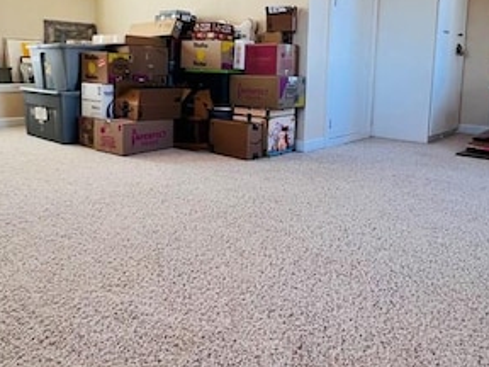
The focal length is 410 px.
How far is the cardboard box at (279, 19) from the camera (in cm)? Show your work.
Opposite edges: (265, 19), (297, 19)
Real size ≈ 31.0 cm
Size in pixels = 297 - 265 = 32 px
Distance = focal length · real size / size in pixels = 410 · 31.0 / 32 = 397.2 cm
